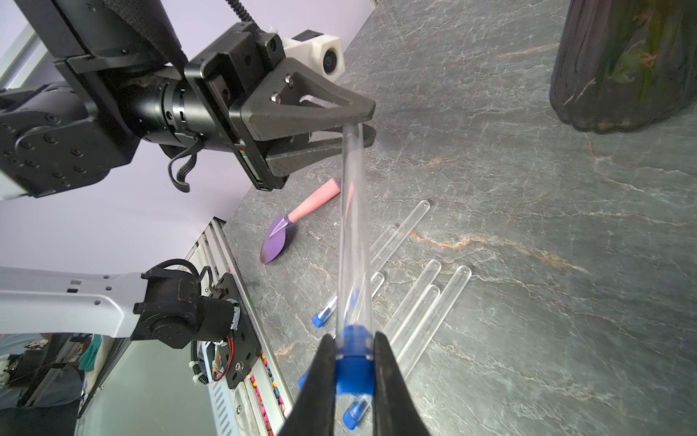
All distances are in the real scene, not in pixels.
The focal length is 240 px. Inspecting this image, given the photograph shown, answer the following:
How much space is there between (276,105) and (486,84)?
310 millimetres

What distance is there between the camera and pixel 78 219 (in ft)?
1.663

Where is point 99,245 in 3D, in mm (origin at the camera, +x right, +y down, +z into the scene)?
(-559, 70, 542)

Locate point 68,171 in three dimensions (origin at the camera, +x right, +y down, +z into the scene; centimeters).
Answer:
(-19.3, -2.6, 16.6)

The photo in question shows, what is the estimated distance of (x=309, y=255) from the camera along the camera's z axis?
15.49 inches

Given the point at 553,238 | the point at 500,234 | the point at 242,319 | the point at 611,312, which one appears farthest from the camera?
the point at 242,319

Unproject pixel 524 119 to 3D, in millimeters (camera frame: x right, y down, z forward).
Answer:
(202, -100, 284)

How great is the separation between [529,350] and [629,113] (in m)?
0.210

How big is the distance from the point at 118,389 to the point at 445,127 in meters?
0.869

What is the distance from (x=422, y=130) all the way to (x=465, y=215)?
0.146 metres

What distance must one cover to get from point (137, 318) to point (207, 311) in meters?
0.088

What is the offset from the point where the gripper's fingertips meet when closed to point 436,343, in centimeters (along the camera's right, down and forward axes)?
(8.4, 7.1, 14.7)

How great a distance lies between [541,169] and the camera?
0.828 feet

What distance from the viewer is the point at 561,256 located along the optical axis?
215 mm

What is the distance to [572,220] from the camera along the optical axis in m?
0.221

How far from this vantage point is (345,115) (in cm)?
15.7

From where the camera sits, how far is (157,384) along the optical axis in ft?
1.605

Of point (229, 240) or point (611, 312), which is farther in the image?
point (229, 240)

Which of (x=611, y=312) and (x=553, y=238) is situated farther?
(x=553, y=238)

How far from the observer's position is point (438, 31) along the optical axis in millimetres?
437

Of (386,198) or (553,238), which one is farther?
(386,198)

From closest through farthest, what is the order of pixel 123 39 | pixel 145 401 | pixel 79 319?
pixel 123 39 < pixel 79 319 < pixel 145 401

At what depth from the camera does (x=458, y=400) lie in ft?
0.706

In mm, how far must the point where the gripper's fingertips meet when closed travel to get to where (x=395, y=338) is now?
192

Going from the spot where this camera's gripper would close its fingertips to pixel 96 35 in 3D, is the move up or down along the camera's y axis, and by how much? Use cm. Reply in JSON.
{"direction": "up", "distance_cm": 14.3}

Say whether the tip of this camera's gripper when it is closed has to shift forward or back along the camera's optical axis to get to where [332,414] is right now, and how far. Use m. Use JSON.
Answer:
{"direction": "back", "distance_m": 0.026}

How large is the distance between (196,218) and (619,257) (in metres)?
0.749
